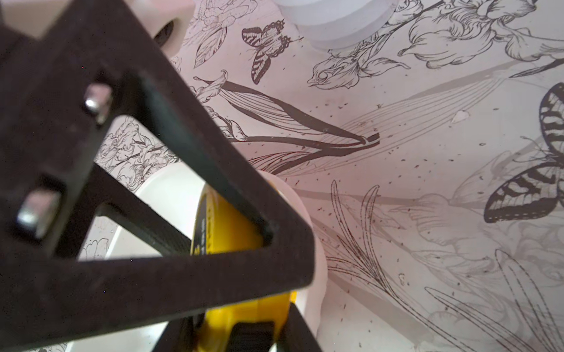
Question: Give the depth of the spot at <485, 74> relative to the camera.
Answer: Relative to the camera, the spot at <485, 74> sits at a depth of 22.4 cm.

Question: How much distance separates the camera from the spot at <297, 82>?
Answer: The camera's distance to the spot at <297, 82> comes out to 29.4 cm.

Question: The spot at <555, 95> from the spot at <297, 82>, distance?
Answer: The vector from the spot at <555, 95> to the spot at <297, 82> has a length of 17.9 cm.

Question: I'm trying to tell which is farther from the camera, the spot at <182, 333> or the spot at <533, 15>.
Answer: Between the spot at <182, 333> and the spot at <533, 15>, the one lying at greater depth is the spot at <533, 15>.

